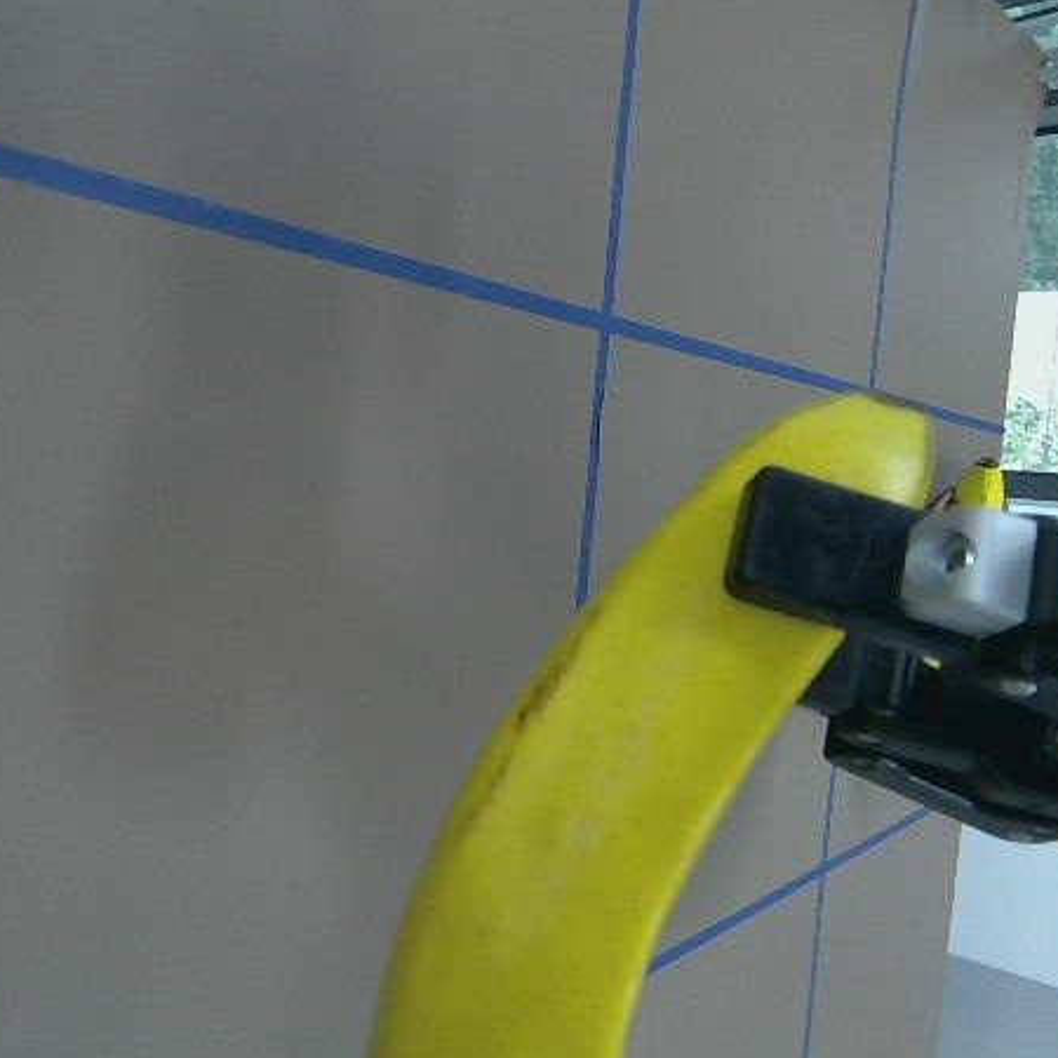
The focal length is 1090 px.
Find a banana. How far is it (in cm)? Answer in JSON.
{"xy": [607, 777], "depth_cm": 20.3}
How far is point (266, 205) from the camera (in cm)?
41.7
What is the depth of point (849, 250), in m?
0.832
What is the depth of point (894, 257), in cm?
89.9
